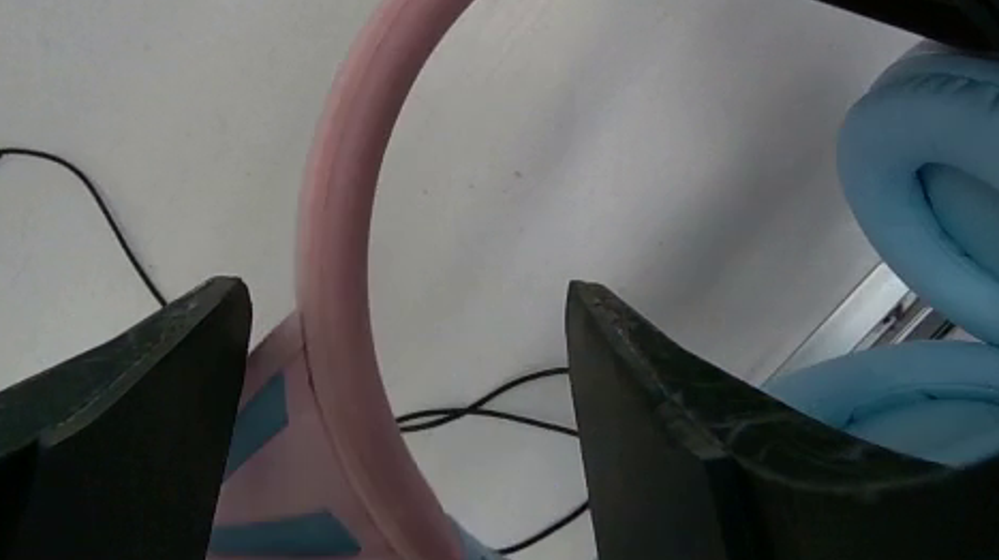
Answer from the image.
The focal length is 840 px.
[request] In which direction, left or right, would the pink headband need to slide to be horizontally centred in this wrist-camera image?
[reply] Right.
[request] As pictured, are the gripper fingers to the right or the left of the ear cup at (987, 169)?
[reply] Left.
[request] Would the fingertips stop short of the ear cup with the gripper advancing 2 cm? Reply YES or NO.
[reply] YES.
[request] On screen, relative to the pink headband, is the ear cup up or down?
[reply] Up.
